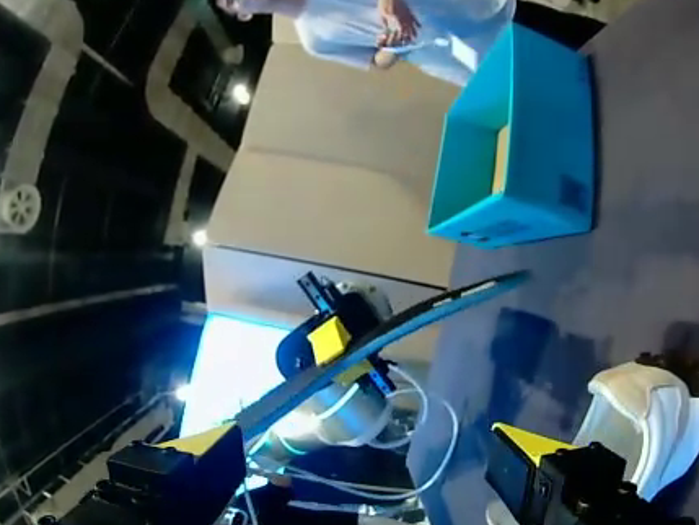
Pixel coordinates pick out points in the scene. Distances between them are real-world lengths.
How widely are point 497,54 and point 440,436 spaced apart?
2.686ft

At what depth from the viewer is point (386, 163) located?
2.069 m

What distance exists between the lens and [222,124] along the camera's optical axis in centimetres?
471.1

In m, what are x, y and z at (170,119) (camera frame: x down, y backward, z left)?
(-1.977, -3.888, 2.398)

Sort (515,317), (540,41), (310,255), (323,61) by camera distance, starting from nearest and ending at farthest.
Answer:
1. (540,41)
2. (515,317)
3. (310,255)
4. (323,61)

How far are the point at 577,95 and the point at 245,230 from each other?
5.851 feet

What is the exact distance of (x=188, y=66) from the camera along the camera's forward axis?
3.833 meters

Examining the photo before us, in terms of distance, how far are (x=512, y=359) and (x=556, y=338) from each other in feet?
0.407

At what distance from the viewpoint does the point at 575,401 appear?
1.050ft

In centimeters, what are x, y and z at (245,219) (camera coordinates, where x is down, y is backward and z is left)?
(-26.0, -192.8, 60.5)

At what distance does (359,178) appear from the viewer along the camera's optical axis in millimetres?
2063

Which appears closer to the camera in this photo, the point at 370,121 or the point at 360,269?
the point at 360,269

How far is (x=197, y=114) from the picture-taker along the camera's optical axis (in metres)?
4.422

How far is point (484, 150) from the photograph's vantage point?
28.98 inches

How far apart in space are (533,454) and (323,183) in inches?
80.61

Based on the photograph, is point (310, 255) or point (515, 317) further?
point (310, 255)

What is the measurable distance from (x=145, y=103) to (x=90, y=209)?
57.59 inches

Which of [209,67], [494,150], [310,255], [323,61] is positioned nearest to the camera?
[494,150]

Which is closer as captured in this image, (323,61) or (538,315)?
(538,315)

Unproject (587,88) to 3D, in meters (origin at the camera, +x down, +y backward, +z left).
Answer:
(-0.275, -0.374, -0.345)

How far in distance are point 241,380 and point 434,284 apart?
123.7 cm

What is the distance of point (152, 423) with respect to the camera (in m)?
4.321

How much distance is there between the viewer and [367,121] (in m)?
2.065
